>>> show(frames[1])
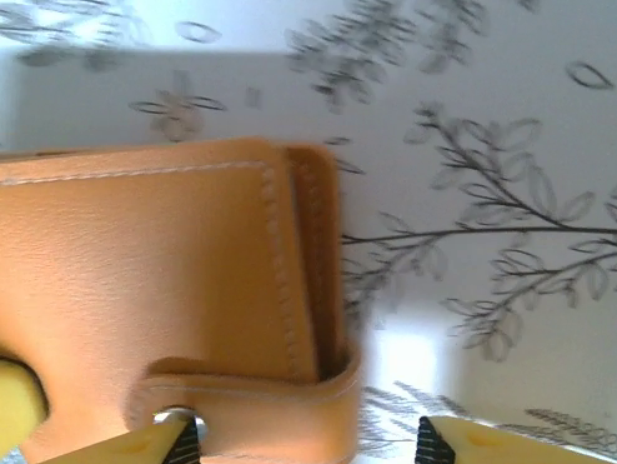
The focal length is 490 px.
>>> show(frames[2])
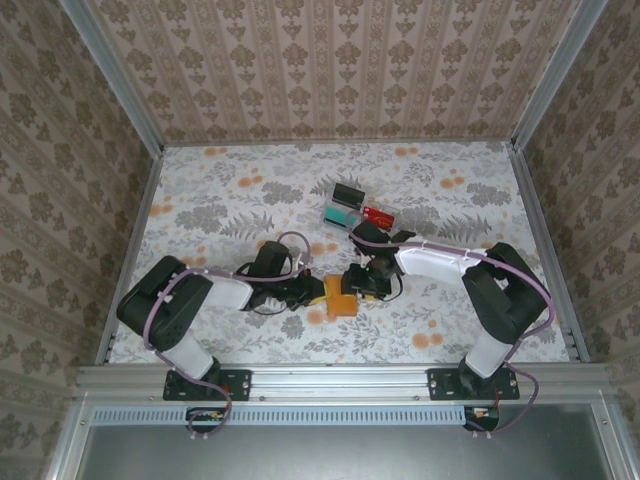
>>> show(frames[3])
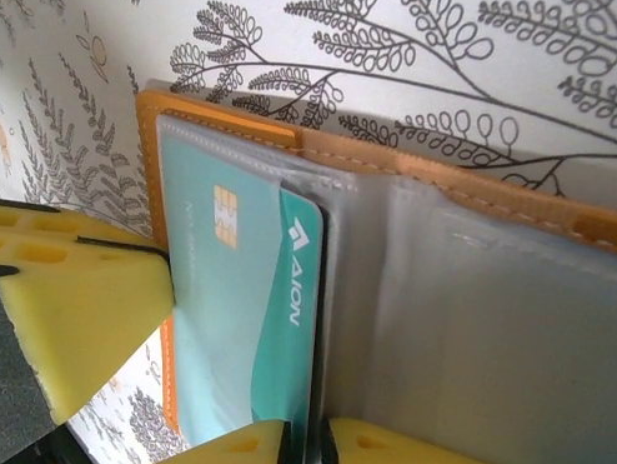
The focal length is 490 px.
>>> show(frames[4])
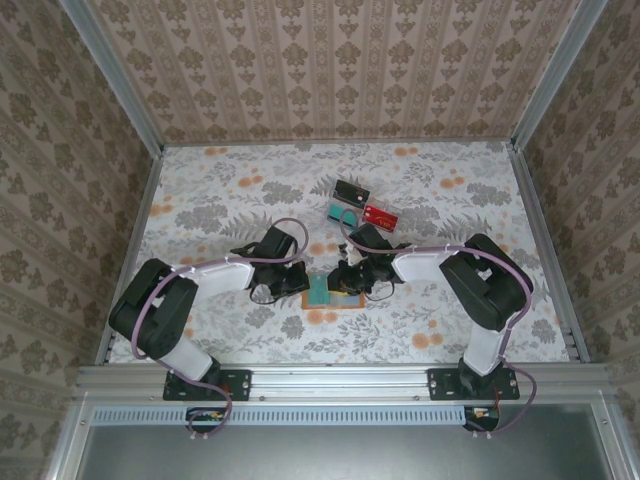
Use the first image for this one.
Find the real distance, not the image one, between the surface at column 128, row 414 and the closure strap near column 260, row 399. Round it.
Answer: 3 centimeters.
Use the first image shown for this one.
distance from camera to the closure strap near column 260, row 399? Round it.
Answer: 9 centimeters.
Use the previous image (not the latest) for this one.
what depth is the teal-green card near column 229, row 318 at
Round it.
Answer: 11 centimeters.
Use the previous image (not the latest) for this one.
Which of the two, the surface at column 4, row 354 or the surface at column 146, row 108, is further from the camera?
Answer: The surface at column 146, row 108.
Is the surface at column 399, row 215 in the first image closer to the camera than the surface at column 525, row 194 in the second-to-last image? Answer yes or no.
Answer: No.
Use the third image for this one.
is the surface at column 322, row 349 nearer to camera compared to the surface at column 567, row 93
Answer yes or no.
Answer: No.
